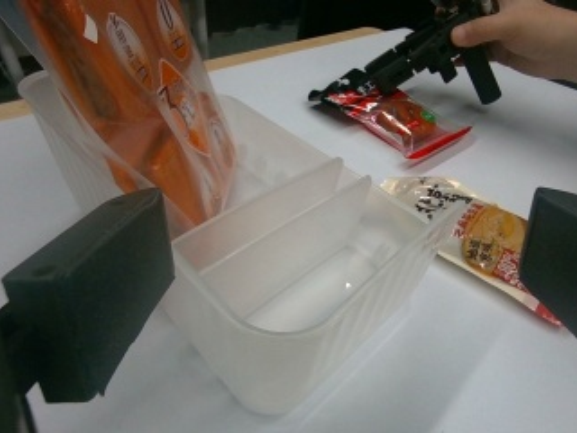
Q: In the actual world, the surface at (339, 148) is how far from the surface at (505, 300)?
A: About 19.9 centimeters.
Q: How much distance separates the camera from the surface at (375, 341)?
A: Approximately 22.4 centimeters.
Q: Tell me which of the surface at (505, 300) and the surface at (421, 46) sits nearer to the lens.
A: That would be the surface at (505, 300).
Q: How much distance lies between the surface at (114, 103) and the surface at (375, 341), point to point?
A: Roughly 18.0 centimeters in a straight line.
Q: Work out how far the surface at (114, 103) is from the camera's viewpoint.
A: 16.8 centimeters.
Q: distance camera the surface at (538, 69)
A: 37.3 centimeters, roughly.
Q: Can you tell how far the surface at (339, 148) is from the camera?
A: Maybe 37.6 centimeters.
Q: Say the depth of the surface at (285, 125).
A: I'd say 40.2 centimeters.
